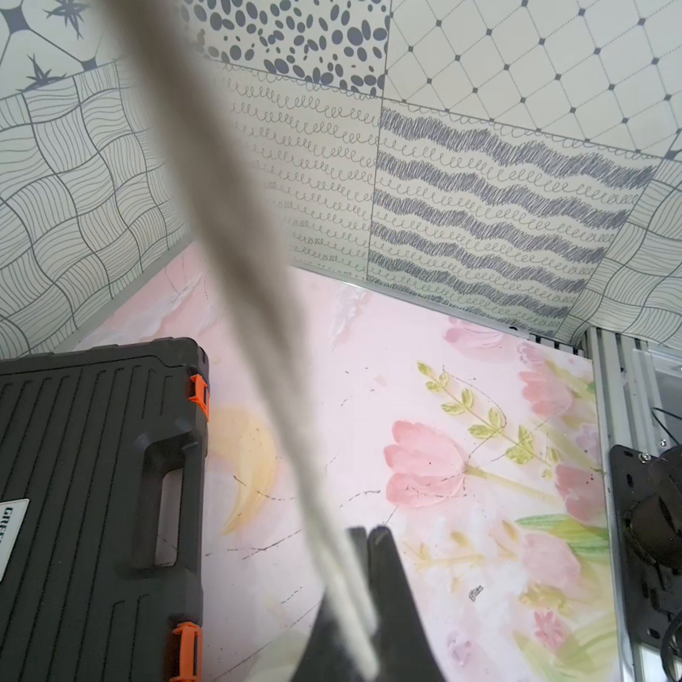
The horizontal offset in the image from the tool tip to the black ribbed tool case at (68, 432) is 286 mm left.
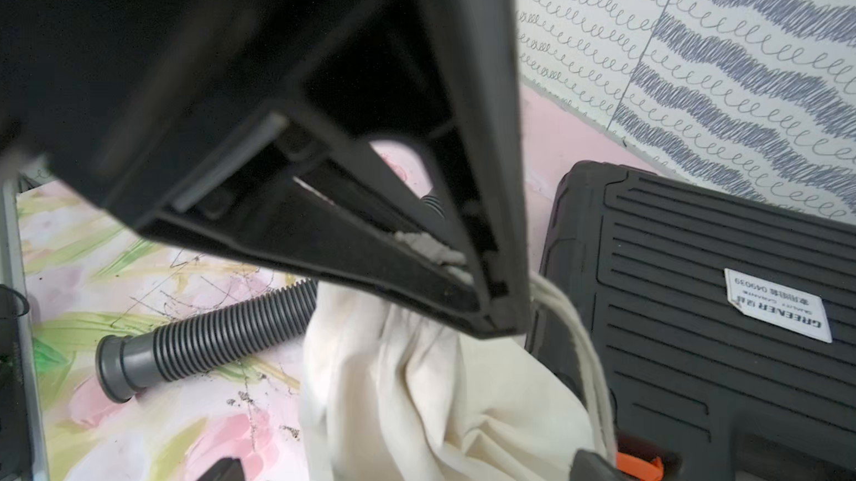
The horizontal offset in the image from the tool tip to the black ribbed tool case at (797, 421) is 258 mm right.
